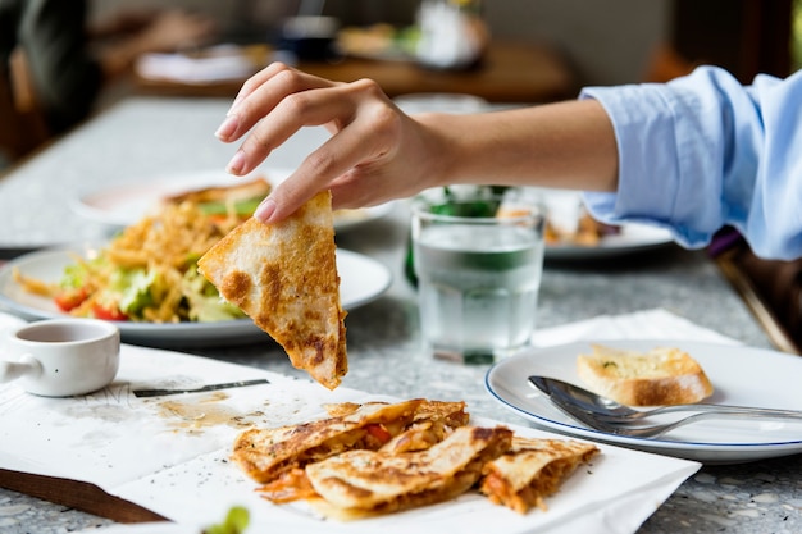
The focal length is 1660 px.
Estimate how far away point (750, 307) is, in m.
1.16
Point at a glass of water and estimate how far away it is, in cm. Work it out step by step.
Location: (477, 270)
Endpoints: (475, 363), (479, 188)
Apparent size = sqrt((479 - 475)**2 + (363 - 188)**2) = 175 px
Physical size ~ 10.8 cm
Distance from the camera = focal length * physical size / apparent size = 1660 * 10.8 / 175 = 102.4 cm
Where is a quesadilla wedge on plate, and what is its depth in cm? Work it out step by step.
Location: (404, 475)
Endpoints: (309, 501), (509, 447)
Apparent size = sqrt((509 - 309)**2 + (501 - 447)**2) = 207 px
Physical size ~ 9.6 cm
Distance from the camera = focal length * physical size / apparent size = 1660 * 9.6 / 207 = 77.0 cm
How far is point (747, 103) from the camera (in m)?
1.08
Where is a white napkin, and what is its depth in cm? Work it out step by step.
Location: (629, 328)
Endpoints: (532, 336), (737, 341)
Apparent size = sqrt((737 - 532)**2 + (341 - 336)**2) = 205 px
Physical size ~ 13.3 cm
Distance from the camera = focal length * physical size / apparent size = 1660 * 13.3 / 205 = 107.7 cm
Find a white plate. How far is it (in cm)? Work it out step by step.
Location: (171, 185)
Endpoints: (71, 200), (391, 202)
Apparent size = sqrt((391 - 71)**2 + (202 - 200)**2) = 320 px
Physical size ~ 27.0 cm
Distance from the camera = focal length * physical size / apparent size = 1660 * 27.0 / 320 = 140.1 cm
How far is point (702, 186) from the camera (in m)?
1.08
